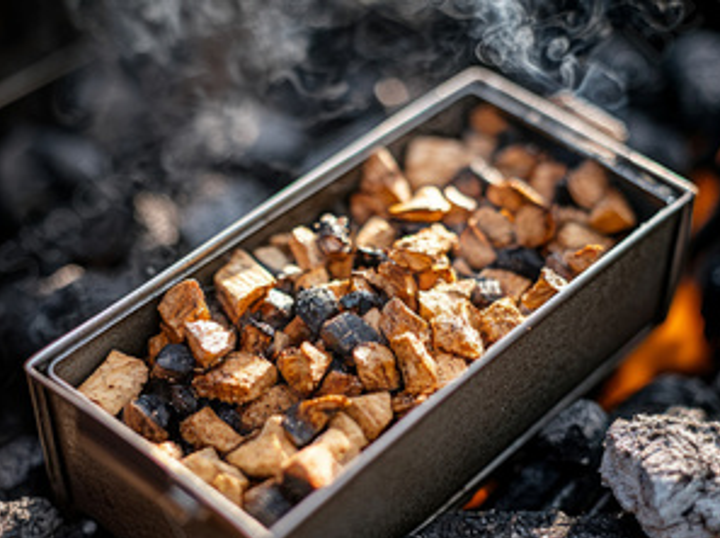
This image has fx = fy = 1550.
Q1. What distance separates the metal smoker box at x=410, y=447 from the camera? Tell me briefly.
A1. About 407 mm from the camera.

Q2. How far should the jaws open to grab the metal smoker box at x=410, y=447? Tell me briefly.
A2. The metal smoker box at x=410, y=447: about 96 mm.

Q3. Can I get the width of the wood chip at x=236, y=379? Tell me briefly.
A3. Probably around 14 mm.

Q4. What's the overall length of the wood chip at x=236, y=379? Tell me briefly.
A4. 22 mm or so.

